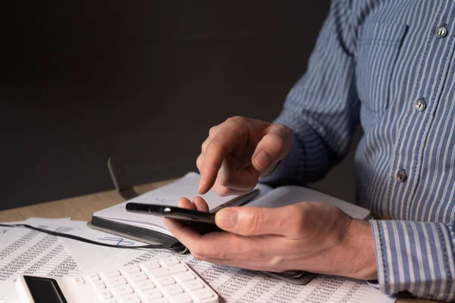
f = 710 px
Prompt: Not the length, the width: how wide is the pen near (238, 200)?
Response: 9 mm.

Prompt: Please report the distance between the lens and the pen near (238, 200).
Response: 656 mm.

